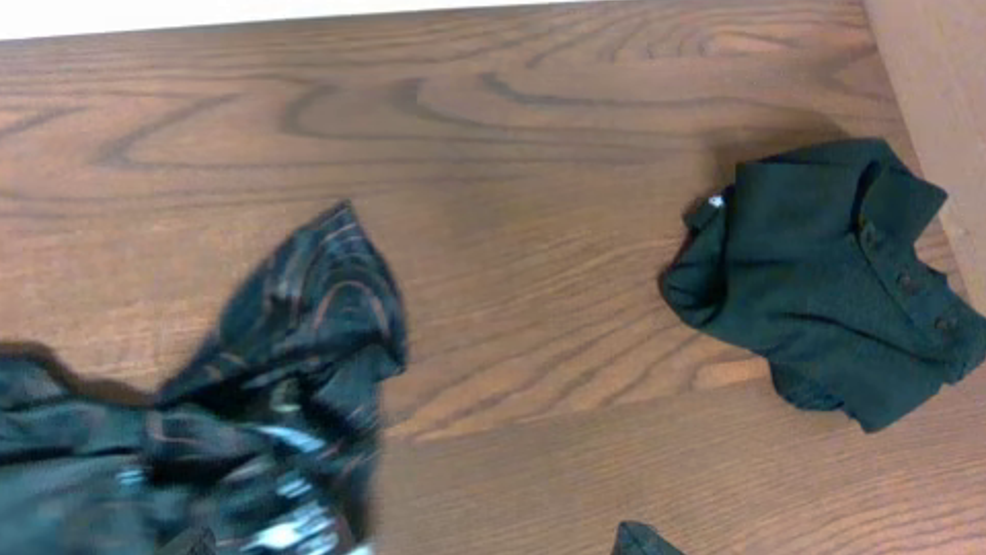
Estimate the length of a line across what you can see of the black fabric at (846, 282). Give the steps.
True size ≈ 21.9 cm
Edge pixels: (729, 187), (961, 377)
Apparent size = √((961 − 729)² + (377 − 187)²) = 300 px
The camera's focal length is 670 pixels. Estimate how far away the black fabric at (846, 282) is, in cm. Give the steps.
Distance = focal length × true size / apparent size = 670 × 21.9 / 300 = 48.9 cm
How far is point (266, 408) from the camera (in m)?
0.457
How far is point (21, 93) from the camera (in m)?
0.493
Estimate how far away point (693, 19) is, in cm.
59.4
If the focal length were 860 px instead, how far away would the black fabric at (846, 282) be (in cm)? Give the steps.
Distance = focal length × true size / apparent size = 860 × 21.9 / 300 = 62.8 cm
